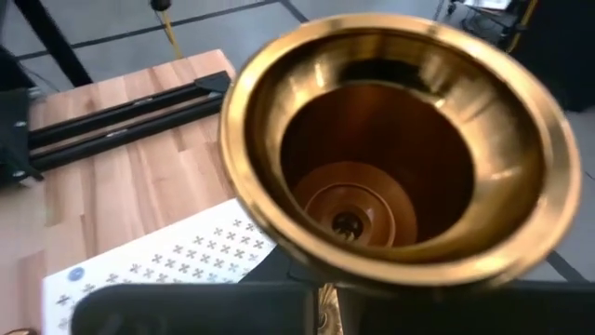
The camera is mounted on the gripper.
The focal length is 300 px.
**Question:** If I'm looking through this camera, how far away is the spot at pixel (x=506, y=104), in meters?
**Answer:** About 0.075 meters

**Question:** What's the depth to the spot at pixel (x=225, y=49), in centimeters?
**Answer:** About 212.6 centimeters

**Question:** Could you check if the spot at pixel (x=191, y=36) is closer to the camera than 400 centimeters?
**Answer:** Yes

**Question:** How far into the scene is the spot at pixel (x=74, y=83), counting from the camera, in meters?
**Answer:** About 1.219 meters

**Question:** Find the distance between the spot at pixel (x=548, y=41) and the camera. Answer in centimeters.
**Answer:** About 168.0 centimeters

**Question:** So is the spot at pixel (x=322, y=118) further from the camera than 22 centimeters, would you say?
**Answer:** No

